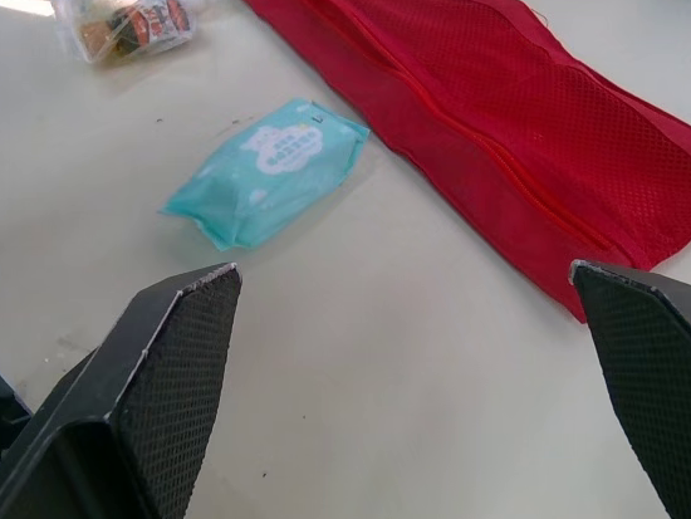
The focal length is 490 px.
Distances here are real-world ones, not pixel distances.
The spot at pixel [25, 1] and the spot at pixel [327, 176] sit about 10.6 in from each other.
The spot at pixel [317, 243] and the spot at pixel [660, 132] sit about 9.0 in from each other.
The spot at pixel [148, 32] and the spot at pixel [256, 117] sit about 3.8 in from each other.
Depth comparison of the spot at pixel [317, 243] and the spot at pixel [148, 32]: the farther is the spot at pixel [148, 32].
